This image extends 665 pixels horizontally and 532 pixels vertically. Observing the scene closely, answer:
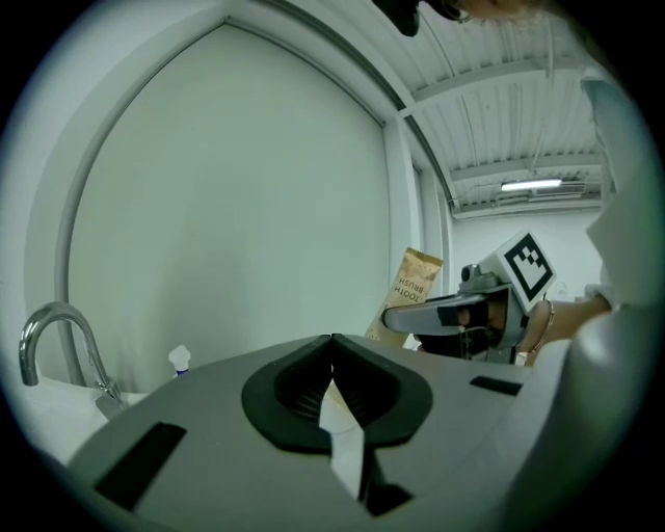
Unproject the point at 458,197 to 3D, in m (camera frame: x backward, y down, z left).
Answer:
(-2.561, -1.361, -2.594)

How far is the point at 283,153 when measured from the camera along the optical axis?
19.91 inches

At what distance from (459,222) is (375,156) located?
11.103ft

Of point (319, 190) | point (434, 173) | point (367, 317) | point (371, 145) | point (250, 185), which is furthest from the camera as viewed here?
point (434, 173)

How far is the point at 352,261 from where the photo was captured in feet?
2.510

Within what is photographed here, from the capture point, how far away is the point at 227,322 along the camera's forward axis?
15.11 inches

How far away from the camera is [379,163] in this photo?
1023 millimetres

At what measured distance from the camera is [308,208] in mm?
588

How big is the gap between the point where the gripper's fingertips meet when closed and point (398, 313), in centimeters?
8.3

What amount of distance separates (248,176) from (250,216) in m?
0.137

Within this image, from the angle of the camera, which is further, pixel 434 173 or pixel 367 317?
pixel 434 173

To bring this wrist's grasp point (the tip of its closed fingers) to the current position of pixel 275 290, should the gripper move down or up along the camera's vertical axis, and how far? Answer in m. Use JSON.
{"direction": "down", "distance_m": 0.033}

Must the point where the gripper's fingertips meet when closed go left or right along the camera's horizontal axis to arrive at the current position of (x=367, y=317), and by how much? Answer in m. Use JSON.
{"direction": "right", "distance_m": 0.190}

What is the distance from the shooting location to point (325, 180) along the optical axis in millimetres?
652

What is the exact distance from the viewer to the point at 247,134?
408 mm

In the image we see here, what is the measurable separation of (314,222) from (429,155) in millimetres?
2111

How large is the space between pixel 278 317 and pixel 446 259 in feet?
8.395

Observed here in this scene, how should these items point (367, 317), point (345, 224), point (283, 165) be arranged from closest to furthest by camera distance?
point (283, 165)
point (345, 224)
point (367, 317)

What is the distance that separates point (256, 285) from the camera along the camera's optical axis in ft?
1.478

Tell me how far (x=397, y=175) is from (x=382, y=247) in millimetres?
593

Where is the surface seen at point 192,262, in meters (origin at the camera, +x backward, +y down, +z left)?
(-0.329, -0.004, 0.364)

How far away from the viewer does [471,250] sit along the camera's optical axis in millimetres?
2832

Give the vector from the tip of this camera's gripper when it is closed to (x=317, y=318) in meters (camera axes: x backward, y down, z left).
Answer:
(-0.498, 0.166, 0.068)

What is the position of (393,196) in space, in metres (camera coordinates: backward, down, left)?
(-1.056, -0.494, -0.447)

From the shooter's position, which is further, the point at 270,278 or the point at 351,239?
the point at 351,239

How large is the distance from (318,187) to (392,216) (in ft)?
2.139

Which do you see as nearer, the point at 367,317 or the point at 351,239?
the point at 351,239
